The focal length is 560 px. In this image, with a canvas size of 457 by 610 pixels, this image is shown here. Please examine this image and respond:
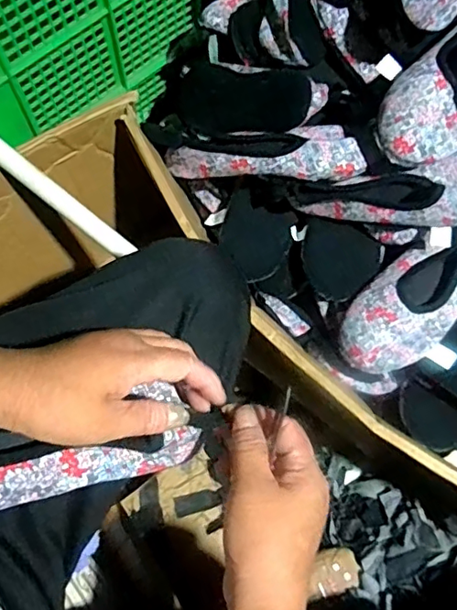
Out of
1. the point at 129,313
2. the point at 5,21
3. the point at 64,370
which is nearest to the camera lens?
the point at 64,370

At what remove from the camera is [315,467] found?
353 millimetres

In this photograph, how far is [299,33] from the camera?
0.684m

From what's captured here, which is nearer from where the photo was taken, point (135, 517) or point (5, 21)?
point (5, 21)

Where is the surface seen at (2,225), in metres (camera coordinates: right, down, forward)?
(-0.287, -0.101, 0.695)

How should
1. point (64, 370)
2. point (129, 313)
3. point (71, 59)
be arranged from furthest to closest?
point (71, 59) → point (129, 313) → point (64, 370)

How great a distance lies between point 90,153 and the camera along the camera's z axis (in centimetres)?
69.3

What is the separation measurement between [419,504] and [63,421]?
0.534m

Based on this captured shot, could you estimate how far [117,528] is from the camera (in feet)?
1.736

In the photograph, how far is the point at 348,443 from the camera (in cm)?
78.3

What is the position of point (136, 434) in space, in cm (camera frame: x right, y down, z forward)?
(-5.7, 8.0, 34.5)

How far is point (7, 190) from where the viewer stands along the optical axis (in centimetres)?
65.8

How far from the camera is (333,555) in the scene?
0.713 m

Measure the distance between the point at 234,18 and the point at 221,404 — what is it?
54.0 cm

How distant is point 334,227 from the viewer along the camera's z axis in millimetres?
691

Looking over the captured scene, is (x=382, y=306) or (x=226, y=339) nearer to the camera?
(x=226, y=339)

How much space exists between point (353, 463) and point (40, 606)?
47.3cm

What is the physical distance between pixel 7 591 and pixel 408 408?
0.489m

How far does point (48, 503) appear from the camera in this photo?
44.6 cm

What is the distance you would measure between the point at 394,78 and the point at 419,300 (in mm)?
247

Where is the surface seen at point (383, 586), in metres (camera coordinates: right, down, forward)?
(0.187, 0.340, 0.690)

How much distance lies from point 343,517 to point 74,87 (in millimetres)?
690
